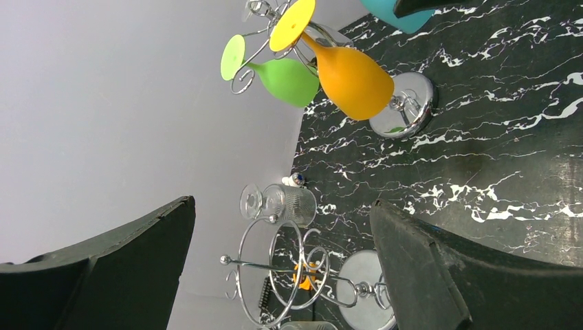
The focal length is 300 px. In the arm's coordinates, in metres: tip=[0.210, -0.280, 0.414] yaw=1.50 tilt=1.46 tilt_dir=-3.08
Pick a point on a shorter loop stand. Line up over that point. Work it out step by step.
Shorter loop stand: pixel (367, 290)
Where the gripper would land: (527, 282)
Offset right in the image ≈ -0.230 m
Offset up in the image ≈ 0.013 m (measured parallel to the ground, though from here the point appears below the landing spot)
Image right, in the arm's axes = (cos(yaw), sin(yaw)) = (cos(1.50), sin(1.50)) = (0.071, 0.997)
Image up, in the arm's axes = (-sin(yaw), cos(yaw)) = (-0.997, 0.071)
Move = offset right × image right + offset up × image up = -0.230 × (0.071, 0.997) + 0.013 × (-0.997, 0.071) = (-0.029, -0.228) m
Target = tip + move = (0.210, -0.280) + (-0.029, -0.228) = (0.181, -0.508) m
Length of the move = √((-0.029)² + (-0.228)²) = 0.230 m
Lined up before moving (within 0.02 m)? 0.230 ≥ 0.02, so no
